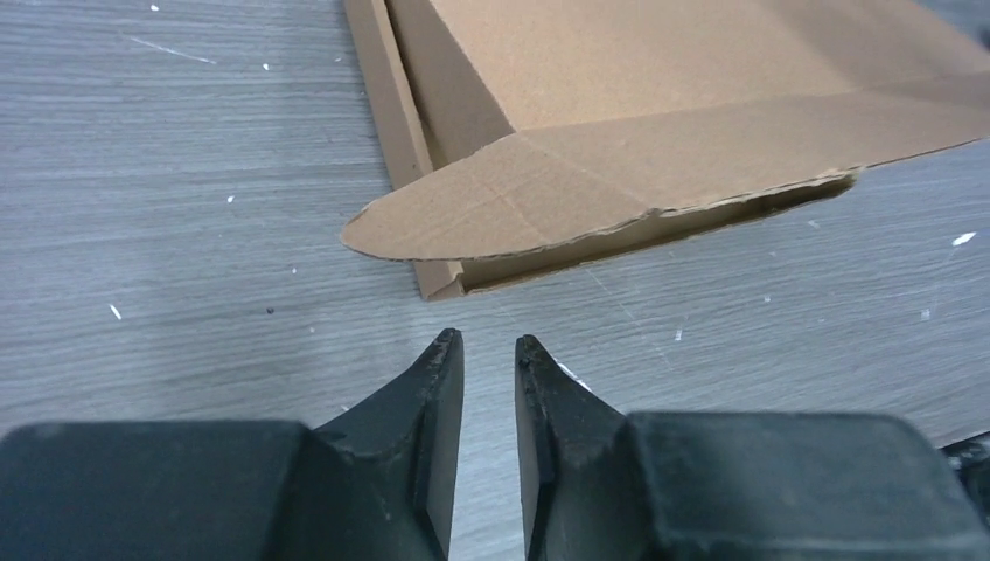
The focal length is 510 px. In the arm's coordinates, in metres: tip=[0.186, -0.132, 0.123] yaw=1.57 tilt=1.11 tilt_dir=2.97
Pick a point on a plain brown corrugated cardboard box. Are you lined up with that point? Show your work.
Plain brown corrugated cardboard box: pixel (627, 87)
Going straight down, the gripper lands at: (413, 363)
Error right in the picture ~ 0.045 m
Error up in the picture ~ 0.085 m
Picture right, in the arm's axes = (cos(yaw), sin(yaw)) = (cos(1.57), sin(1.57)) = (0.001, 1.000)
Picture up, in the arm's axes = (-sin(yaw), cos(yaw)) = (-1.000, 0.001)
Move = error right * picture right + error up * picture up = 0.045 * (0.001, 1.000) + 0.085 * (-1.000, 0.001) = (-0.085, 0.045) m
Target = tip + move = (0.186, -0.132) + (-0.085, 0.045) = (0.101, -0.087) m
Length of the move = sqrt((-0.085)**2 + 0.045**2) = 0.096 m
Lined up (within 0.02 m)? 0.096 >= 0.02, so no
